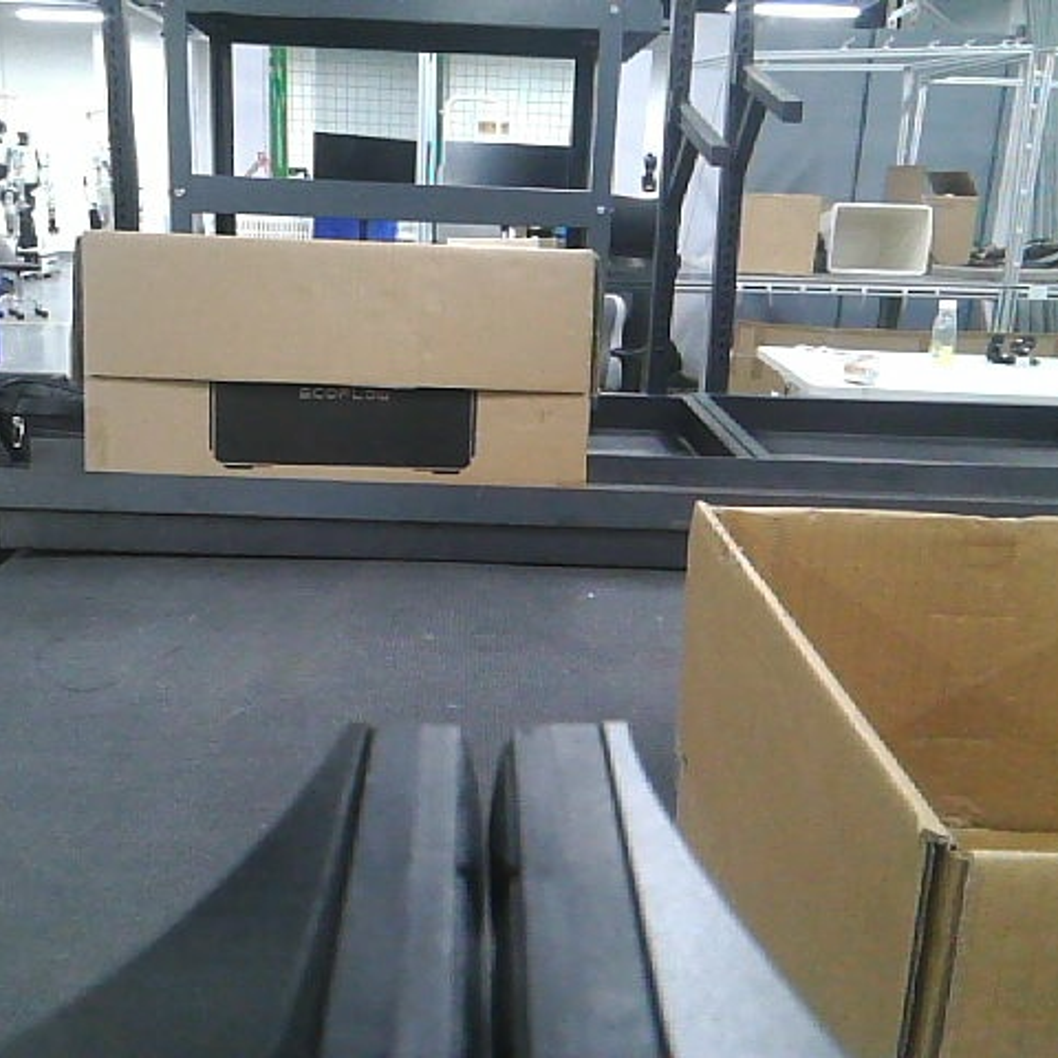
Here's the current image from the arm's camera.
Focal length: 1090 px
Give an estimate of the overall length of the carton at (250,358).

My estimate is 44.6 centimetres.

What's the z-distance of the carton at (250,358) from the camera?

96.7 centimetres, roughly.

Find the true width of the carton at (250,358).

Roughly 21.0 centimetres.

